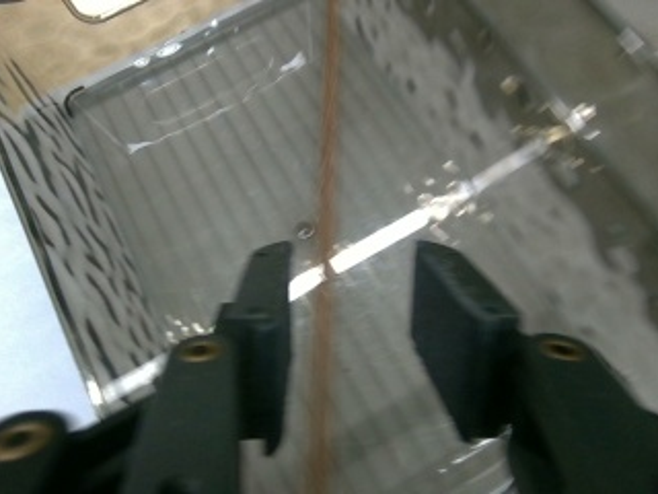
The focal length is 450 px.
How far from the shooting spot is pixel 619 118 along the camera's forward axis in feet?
0.50

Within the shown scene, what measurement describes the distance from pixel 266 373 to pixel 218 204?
0.14 meters

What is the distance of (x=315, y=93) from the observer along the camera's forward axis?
8.77 inches

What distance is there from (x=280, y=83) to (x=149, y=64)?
2.82 inches

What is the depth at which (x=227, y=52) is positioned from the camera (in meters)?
0.23

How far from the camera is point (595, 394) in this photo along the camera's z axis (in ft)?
0.20

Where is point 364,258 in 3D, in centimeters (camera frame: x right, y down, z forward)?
(1.6, 0.5, 19.8)

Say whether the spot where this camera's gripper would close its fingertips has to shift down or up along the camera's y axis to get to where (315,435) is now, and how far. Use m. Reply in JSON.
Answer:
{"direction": "down", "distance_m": 0.067}

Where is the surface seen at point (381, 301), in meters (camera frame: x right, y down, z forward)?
(0.022, 0.023, 0.192)

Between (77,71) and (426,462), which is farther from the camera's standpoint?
(77,71)

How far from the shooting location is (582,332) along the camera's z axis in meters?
0.18

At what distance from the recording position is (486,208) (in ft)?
0.65

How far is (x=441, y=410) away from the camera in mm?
179

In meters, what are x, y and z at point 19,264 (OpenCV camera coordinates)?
(-0.145, 0.008, 0.203)

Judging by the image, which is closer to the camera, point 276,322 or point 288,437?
point 276,322

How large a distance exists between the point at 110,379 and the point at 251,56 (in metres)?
0.17

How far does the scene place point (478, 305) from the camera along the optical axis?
0.255 ft

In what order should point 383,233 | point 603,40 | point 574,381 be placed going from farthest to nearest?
point 383,233 → point 603,40 → point 574,381

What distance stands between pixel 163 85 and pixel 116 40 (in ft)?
0.10

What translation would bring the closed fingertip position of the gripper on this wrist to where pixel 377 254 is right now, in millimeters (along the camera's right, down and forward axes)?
(15, -4, 84)

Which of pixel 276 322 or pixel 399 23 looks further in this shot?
pixel 399 23

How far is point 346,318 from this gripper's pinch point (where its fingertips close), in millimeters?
80

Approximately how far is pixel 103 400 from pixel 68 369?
103 mm

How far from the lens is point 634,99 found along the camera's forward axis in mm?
144

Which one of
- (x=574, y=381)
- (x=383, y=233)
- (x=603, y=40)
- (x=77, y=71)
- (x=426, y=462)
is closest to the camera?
(x=574, y=381)

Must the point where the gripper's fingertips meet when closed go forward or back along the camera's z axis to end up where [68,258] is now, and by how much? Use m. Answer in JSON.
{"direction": "forward", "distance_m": 0.025}

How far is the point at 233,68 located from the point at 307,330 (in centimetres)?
14.0
